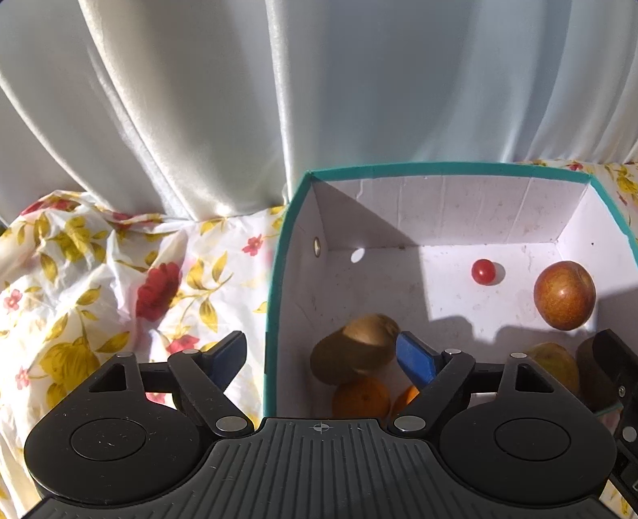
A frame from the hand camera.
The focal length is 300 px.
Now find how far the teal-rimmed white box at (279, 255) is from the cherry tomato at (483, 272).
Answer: Roughly 193 mm in a straight line.
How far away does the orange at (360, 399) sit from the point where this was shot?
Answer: Depth: 198 mm.
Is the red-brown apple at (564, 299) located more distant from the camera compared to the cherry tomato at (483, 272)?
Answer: no
